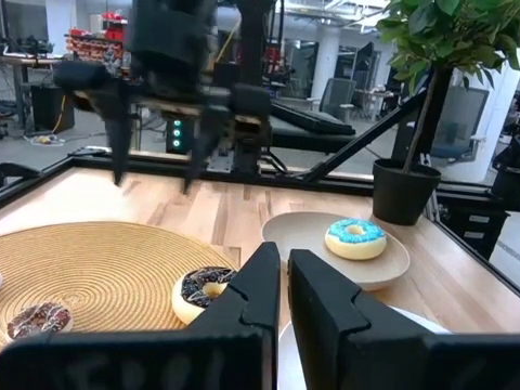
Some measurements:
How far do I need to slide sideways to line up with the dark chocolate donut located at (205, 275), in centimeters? Left by 6 centimeters.
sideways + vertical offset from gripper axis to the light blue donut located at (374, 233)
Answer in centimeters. Right by 16 centimeters and down by 16 centimeters.
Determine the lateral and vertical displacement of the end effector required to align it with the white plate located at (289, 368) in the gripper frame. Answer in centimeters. Right by 2 centimeters and down by 20 centimeters.
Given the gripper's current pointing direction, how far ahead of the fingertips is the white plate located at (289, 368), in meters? 0.15 meters.
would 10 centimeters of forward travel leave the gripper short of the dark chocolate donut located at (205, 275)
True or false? True.
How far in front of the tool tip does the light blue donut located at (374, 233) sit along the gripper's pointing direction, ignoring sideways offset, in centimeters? 36 centimeters.
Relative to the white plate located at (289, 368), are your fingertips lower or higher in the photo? Higher.
